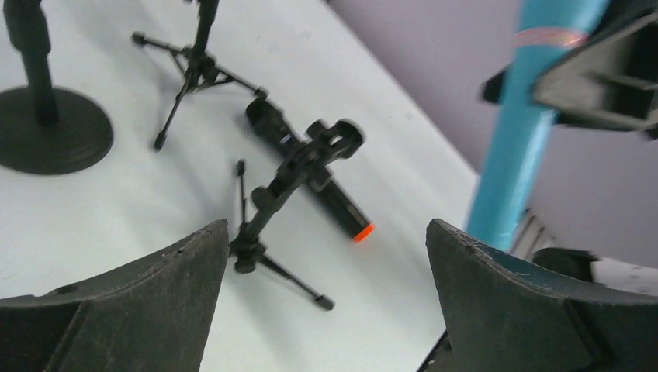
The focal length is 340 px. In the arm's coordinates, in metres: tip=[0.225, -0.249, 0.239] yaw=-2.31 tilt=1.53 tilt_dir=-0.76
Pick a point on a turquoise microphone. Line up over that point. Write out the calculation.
Turquoise microphone: pixel (558, 22)
Where the gripper would land: (220, 340)
Error right in the picture ≈ 0.103 m
Error up in the picture ≈ 0.116 m
Picture right, in the arm's axes = (cos(yaw), sin(yaw)) = (cos(-2.31), sin(-2.31)) = (-0.674, -0.739)
Picture up, in the arm's axes = (-sin(yaw), cos(yaw)) = (0.739, -0.674)
Move = error right · picture right + error up · picture up = 0.103 · (-0.674, -0.739) + 0.116 · (0.739, -0.674) = (0.016, -0.154) m
Goal = tip + move = (0.225, -0.249) + (0.016, -0.154) = (0.241, -0.403) m
Length of the move = √(0.016² + (-0.154)²) = 0.155 m
Lined up before moving (within 0.02 m)? 0.155 ≥ 0.02, so no
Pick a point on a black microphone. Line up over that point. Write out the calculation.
Black microphone: pixel (270, 127)
Where the gripper would land: (220, 340)
Error right in the picture ≈ 0.008 m
Error up in the picture ≈ 0.264 m
Picture right, in the arm's axes = (cos(yaw), sin(yaw)) = (cos(-2.31), sin(-2.31)) = (-0.674, -0.739)
Picture up, in the arm's axes = (-sin(yaw), cos(yaw)) = (0.739, -0.674)
Move = error right · picture right + error up · picture up = 0.008 · (-0.674, -0.739) + 0.264 · (0.739, -0.674) = (0.190, -0.184) m
Goal = tip + move = (0.225, -0.249) + (0.190, -0.184) = (0.415, -0.433) m
Length of the move = √(0.190² + (-0.184)²) = 0.264 m
Lined up before moving (within 0.02 m)? 0.264 ≥ 0.02, so no
